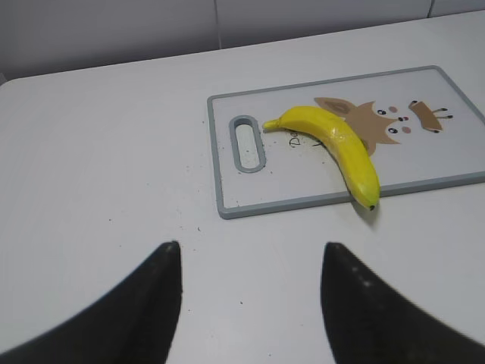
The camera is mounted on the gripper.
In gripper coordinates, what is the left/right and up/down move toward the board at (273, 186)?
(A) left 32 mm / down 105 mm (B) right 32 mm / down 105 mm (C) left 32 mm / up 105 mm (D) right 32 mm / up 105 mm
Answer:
B
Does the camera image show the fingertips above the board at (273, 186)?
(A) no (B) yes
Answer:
A
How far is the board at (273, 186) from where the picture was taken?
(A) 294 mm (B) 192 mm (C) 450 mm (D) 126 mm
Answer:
C
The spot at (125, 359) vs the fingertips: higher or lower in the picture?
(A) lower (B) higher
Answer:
A
